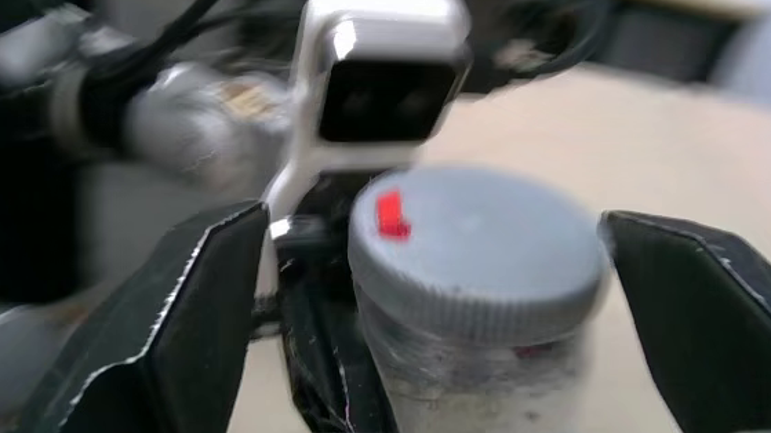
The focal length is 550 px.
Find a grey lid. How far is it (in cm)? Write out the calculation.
Location: (499, 259)
Edges: (351, 230), (601, 280)
Size in pixels = sqrt((601 - 351)**2 + (280 - 230)**2) = 255 px
True size ~ 4.6 cm
Depth = focal length * true size / size in pixels = 550 * 4.6 / 255 = 9.9 cm
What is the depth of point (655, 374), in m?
0.084
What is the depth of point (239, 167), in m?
0.251
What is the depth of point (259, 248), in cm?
9.5
